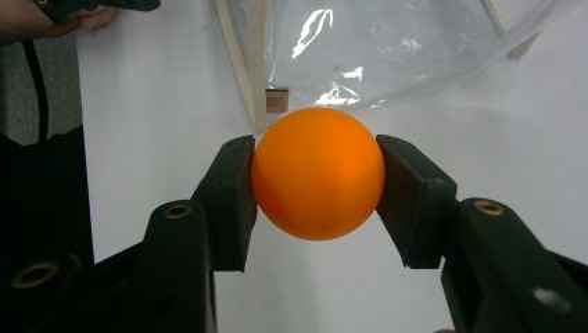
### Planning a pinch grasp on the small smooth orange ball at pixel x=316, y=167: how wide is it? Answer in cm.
I'd say 4.1 cm.

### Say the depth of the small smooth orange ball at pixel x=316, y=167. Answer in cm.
It's roughly 8.7 cm from the lens.

